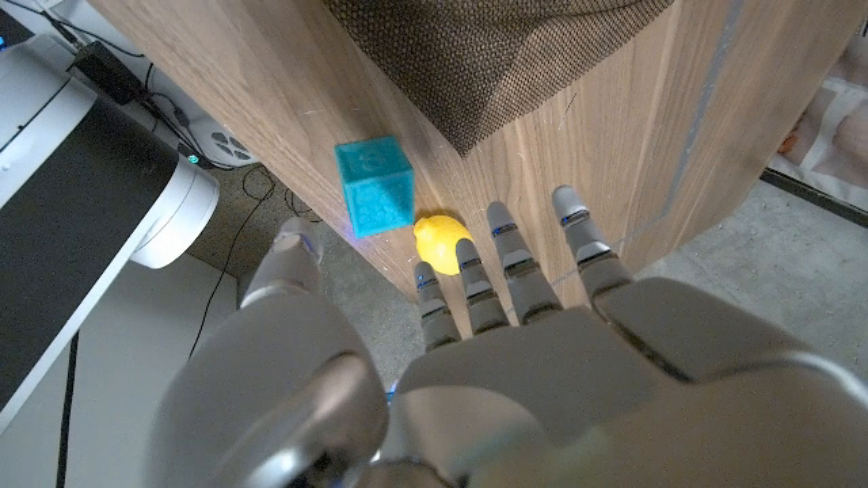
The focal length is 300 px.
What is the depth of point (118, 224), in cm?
38.0
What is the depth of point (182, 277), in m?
1.32
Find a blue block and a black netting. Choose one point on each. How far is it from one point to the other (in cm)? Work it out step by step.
Blue block: at (375, 168), depth ≈ 24.2 cm
Black netting: at (480, 56), depth ≈ 25.4 cm
Difference across the image ≈ 12.5 cm
Depth difference = 25.4 - 24.2 = 1.2 cm
Straight-line distance = sqrt(difference across the image^2 + depth difference^2) = sqrt(12.5^2 + 1.2^2) = 12.6 cm
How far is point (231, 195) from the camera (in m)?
1.30
